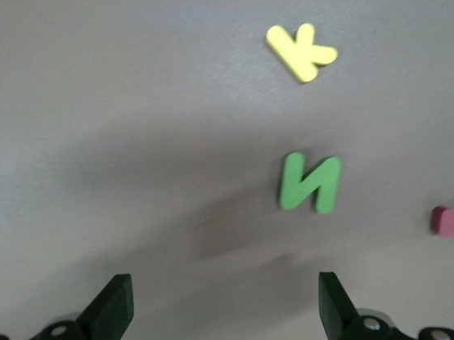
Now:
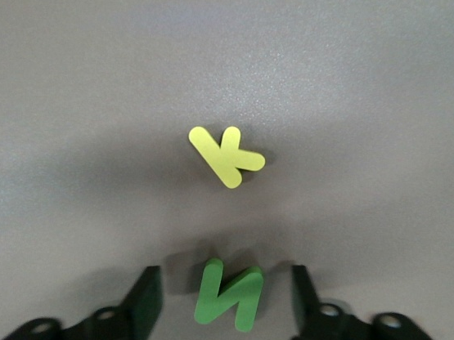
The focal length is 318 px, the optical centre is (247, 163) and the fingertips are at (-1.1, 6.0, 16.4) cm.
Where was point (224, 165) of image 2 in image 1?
[299, 61]
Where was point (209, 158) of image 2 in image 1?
[286, 55]
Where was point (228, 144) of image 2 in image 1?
[302, 40]
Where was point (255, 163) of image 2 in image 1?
[328, 56]
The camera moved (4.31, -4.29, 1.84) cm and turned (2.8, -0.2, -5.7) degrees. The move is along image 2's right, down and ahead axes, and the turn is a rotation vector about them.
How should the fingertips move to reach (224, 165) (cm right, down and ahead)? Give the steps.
Same point in image 1: (299, 61)
Lens distortion: small
With the camera's turn undone = (299, 61) rotated by (-2.8, 0.2, 5.7) degrees = (308, 83)
Parallax in x = 308 - 224 = 84 px
Pixels from centre = 308 - 247 = 61 px
Depth = (focal length * move right - pixels from centre * move ahead) / parallax = (318 * 4.31 - 61 * 1.84) / 84 = (1370.58 - 112.24) / 84 = 1258.34 / 84 = 15.0 cm
Right of the camera = (x - centre x) * depth / focal length = (224 - 247) * 15.0 / 318 = -1.1 cm
Down from the camera = (y - centre y) * depth / focal length = (165 - 163) * 15.0 / 318 = 0.1 cm
Offset = (right, down, depth) - fingertips = (-1.1, 0.1, 15.0) - (-1.1, 6.0, 16.4) = (0.0, -5.9, -1.4) cm
Would closing now pinch that exact spot? no
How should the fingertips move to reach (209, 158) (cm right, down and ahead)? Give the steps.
Same point in image 1: (286, 55)
Lens distortion: small
With the camera's turn undone = (286, 55) rotated by (-2.8, 0.2, 5.7) degrees = (296, 76)
Parallax in x = 296 - 209 = 87 px
Pixels from centre = 296 - 247 = 49 px
Depth = (focal length * move right - pixels from centre * move ahead) / parallax = (318 * 4.31 - 49 * 1.84) / 87 = (1370.58 - 90.16) / 87 = 1280.42 / 87 = 14.7 cm
Right of the camera = (x - centre x) * depth / focal length = (209 - 247) * 14.7 / 318 = -1.8 cm
Down from the camera = (y - centre y) * depth / focal length = (158 - 163) * 14.7 / 318 = -0.2 cm
Offset = (right, down, depth) - fingertips = (-1.8, -0.2, 14.7) - (-1.1, 6.0, 16.4) = (-0.7, -6.2, -1.7) cm
Would closing now pinch that exact spot? no
